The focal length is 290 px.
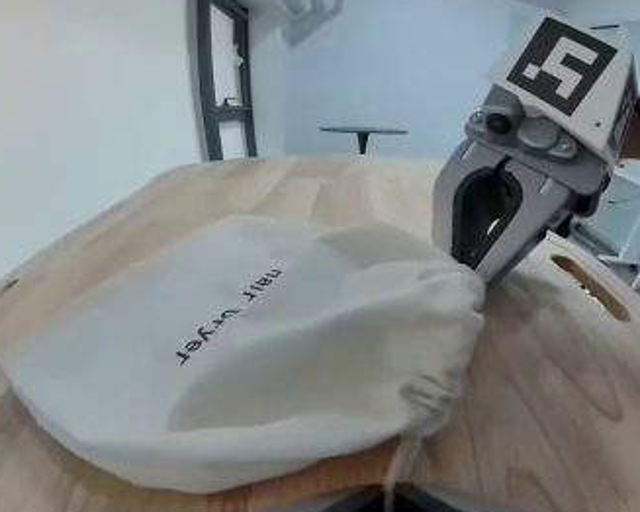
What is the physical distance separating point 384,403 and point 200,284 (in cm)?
16.2

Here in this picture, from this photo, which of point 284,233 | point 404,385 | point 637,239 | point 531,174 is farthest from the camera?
point 637,239

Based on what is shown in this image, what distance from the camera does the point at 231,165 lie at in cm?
75.3

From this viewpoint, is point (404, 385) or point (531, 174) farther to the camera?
point (531, 174)

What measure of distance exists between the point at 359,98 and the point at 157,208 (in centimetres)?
301.6

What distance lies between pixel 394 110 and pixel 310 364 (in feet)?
10.941

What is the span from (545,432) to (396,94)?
340.4 centimetres

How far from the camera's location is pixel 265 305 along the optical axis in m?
0.184

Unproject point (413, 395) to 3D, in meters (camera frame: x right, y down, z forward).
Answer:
(0.043, 0.065, 0.122)

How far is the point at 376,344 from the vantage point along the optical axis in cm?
14.7

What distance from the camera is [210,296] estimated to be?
8.17 inches

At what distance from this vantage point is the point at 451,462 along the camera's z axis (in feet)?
0.308

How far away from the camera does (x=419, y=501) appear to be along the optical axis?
2.77 inches

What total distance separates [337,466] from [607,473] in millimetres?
131

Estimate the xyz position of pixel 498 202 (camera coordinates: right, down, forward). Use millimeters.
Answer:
(140, -51, 219)

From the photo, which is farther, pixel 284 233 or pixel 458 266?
pixel 284 233

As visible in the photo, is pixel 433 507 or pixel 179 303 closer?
pixel 433 507

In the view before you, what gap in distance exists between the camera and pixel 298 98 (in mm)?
3020

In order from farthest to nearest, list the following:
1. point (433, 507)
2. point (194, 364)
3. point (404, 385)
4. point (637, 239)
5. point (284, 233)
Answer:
point (637, 239)
point (284, 233)
point (194, 364)
point (404, 385)
point (433, 507)

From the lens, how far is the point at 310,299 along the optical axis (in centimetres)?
18.9

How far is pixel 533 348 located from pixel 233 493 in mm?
186

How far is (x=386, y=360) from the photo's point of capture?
0.460 ft

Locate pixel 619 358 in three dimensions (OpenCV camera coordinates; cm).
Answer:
(20.5, 5.7, 13.2)
